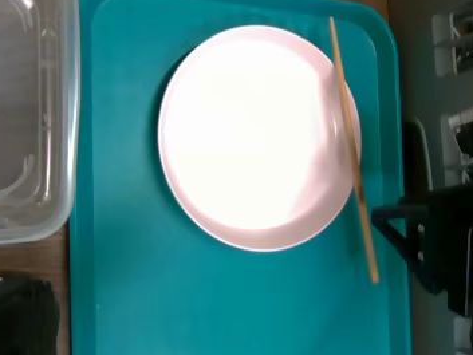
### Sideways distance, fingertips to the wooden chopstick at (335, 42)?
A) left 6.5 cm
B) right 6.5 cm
B

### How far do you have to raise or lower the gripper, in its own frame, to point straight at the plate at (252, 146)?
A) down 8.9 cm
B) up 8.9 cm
A

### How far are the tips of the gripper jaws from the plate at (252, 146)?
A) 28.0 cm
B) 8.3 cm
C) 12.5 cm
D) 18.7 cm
A

